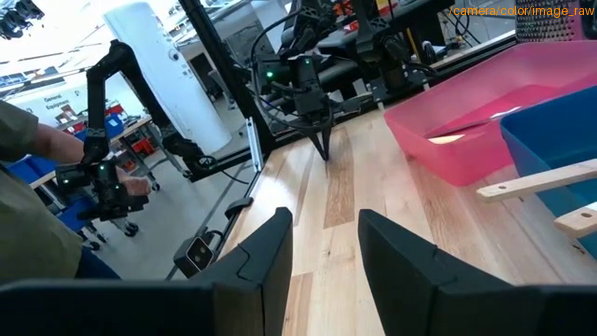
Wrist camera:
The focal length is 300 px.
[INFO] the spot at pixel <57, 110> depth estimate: 435.4 centimetres
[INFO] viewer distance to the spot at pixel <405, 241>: 7.8 centimetres
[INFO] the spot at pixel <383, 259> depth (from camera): 8.2 centimetres
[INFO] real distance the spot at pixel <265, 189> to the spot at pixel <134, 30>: 458.7 centimetres
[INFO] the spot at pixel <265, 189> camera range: 63.5 centimetres
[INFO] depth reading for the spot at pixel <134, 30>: 413.9 centimetres
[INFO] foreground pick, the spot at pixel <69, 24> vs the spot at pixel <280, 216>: the spot at pixel <280, 216>
